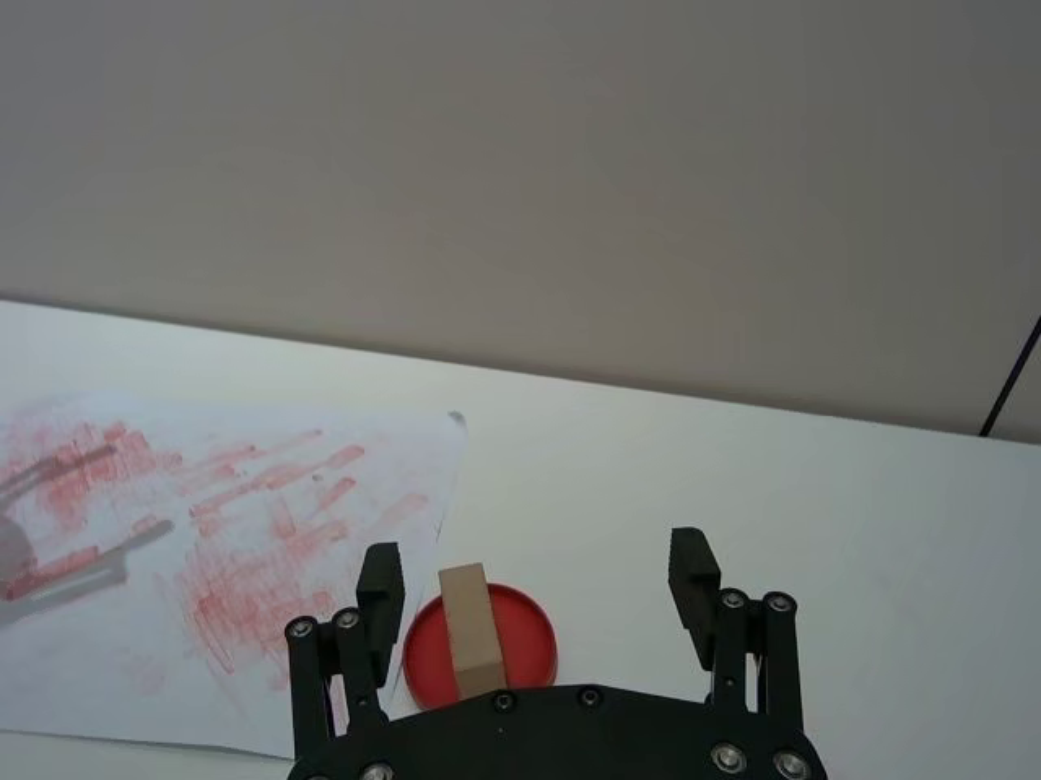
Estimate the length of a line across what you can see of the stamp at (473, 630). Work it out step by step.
Actual size ≈ 1.7 cm
Edges: (448, 634), (495, 627)
Size in pixels = √((495 − 448)² + (634 − 627)²) = 48 px
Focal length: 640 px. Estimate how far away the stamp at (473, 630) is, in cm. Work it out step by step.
Distance = focal length × actual size ÷ size in pixels = 640 × 1.7 ÷ 48 = 22.7 cm
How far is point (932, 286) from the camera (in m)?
0.32
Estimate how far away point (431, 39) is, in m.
0.33
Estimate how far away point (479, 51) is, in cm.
32.1
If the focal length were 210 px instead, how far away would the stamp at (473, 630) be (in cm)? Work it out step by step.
Distance = focal length × actual size ÷ size in pixels = 210 × 1.7 ÷ 48 = 7.4 cm
